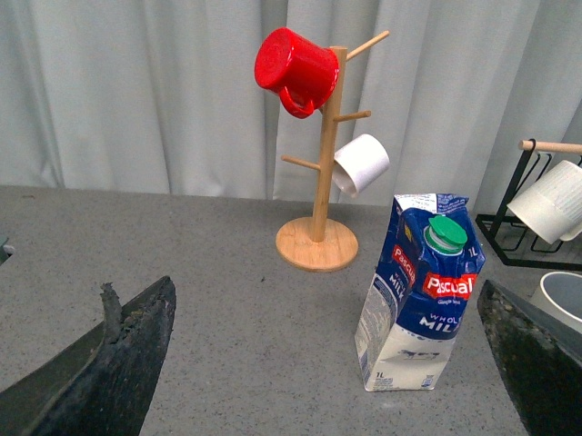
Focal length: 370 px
Query: how far is the milk carton located at (431, 262) in front of gripper along the direction its pointing
Tell me briefly.
Result: Around 0.142 m forward.
Query: How far does the hand have to reach forward to get level with the red mug located at (300, 70)? Tell me briefly.
Result: That'd be 0.331 m.
Query: Is the gripper to the left of the small white cup located at (362, 159) in the image?
Result: Yes.
